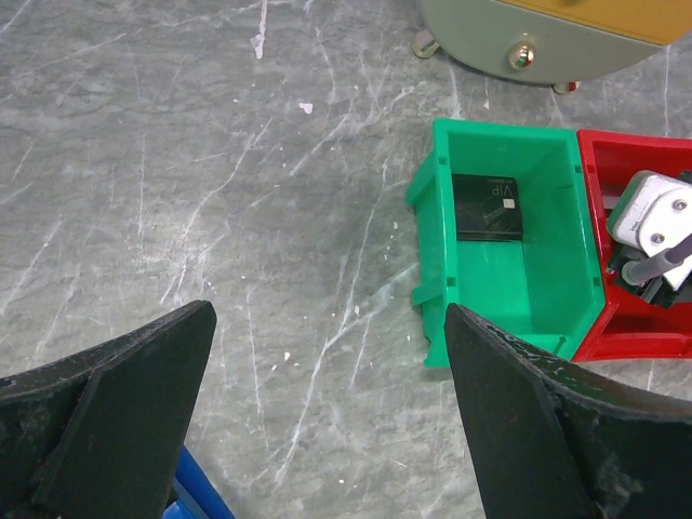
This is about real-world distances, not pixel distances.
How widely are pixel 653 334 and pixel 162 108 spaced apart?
0.449 meters

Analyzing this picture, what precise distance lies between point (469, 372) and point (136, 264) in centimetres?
28.9

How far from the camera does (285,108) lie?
1.261 feet

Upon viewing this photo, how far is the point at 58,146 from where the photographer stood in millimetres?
343

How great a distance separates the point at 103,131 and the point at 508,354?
374 millimetres

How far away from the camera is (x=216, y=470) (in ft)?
1.003

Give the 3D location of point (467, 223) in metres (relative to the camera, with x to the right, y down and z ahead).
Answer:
(0.109, -0.035, 0.378)

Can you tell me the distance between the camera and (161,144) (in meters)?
0.358

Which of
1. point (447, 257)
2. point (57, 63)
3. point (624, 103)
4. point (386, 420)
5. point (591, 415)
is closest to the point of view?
point (591, 415)

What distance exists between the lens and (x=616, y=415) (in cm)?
6.2

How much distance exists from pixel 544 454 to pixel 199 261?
30.3 centimetres

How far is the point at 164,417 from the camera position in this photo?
115mm

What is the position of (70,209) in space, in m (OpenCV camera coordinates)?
(-0.218, -0.042, 0.333)

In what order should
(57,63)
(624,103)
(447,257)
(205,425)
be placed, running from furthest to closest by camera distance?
(624,103)
(57,63)
(205,425)
(447,257)

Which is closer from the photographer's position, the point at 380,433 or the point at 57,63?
the point at 380,433

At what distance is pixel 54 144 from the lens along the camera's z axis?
34.3 centimetres

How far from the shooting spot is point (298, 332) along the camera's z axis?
1.112 ft

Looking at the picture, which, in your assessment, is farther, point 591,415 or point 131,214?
point 131,214

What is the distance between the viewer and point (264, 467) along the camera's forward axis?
0.311 metres

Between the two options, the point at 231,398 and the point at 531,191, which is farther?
the point at 531,191

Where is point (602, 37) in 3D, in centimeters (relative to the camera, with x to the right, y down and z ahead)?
(21.3, -18.6, 34.7)

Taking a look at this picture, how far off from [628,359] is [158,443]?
40.9 centimetres

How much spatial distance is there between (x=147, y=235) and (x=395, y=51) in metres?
0.292
